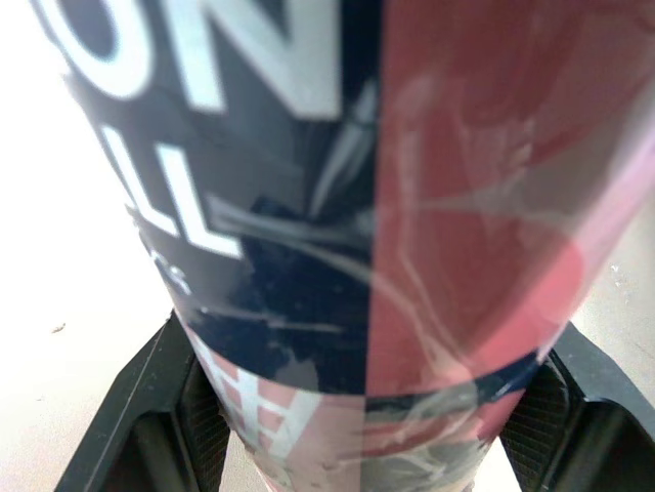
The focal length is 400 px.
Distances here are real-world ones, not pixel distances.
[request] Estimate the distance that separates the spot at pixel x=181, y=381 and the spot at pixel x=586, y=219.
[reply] 5.9 centimeters
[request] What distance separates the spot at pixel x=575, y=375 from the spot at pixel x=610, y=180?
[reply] 3.3 centimeters
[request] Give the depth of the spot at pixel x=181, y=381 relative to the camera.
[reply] 6.2 centimeters
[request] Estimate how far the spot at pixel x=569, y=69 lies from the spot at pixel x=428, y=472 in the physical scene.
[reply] 5.9 centimeters
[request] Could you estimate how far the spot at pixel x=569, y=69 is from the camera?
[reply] 3.2 centimeters
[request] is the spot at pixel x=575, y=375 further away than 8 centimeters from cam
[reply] nope
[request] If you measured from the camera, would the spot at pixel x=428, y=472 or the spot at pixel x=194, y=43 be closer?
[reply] the spot at pixel x=194, y=43
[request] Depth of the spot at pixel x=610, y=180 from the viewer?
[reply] 4.1 centimeters
